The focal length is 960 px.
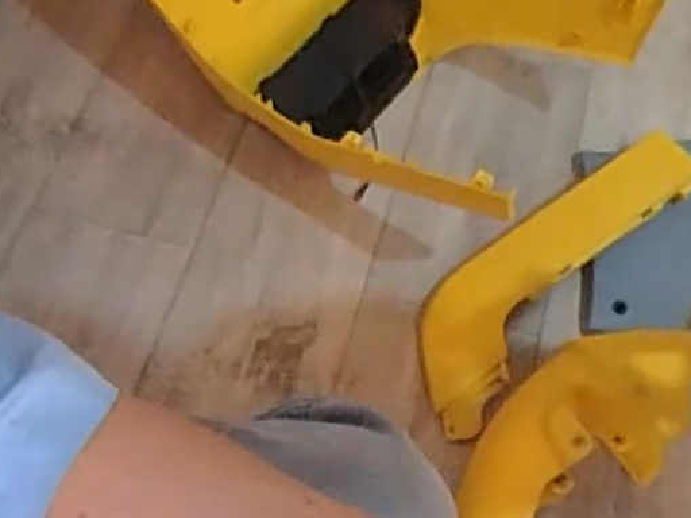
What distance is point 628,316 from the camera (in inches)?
40.16

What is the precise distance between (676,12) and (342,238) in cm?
55.4

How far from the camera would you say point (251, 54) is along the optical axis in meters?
1.18

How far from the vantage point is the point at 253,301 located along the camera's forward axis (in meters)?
1.06

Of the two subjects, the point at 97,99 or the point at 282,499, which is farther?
the point at 97,99

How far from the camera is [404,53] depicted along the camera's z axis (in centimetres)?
117.7

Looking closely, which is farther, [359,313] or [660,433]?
[359,313]

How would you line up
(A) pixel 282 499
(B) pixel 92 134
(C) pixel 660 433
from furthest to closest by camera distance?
(B) pixel 92 134, (C) pixel 660 433, (A) pixel 282 499

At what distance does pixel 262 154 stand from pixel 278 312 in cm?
18.6

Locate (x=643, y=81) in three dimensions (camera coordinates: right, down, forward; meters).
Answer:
(0.356, -0.213, 1.140)

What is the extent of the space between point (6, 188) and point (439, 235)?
50.4cm

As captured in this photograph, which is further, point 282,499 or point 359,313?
point 359,313

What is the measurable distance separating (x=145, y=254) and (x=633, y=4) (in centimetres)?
58.8

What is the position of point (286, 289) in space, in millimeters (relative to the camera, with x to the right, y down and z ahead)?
(-65, 34, 1065)

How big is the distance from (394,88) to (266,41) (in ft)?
0.55

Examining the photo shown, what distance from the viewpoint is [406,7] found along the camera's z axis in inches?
45.76

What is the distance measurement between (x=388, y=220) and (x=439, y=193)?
0.19 metres

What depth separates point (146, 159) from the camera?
3.615 feet

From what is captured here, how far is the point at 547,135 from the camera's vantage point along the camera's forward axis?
1158 mm

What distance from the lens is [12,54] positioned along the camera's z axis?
1.16m

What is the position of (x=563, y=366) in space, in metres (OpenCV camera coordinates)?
(0.214, 0.106, 0.939)

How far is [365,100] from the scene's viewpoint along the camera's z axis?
118.5 centimetres

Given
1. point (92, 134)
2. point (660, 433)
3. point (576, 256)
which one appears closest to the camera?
point (660, 433)
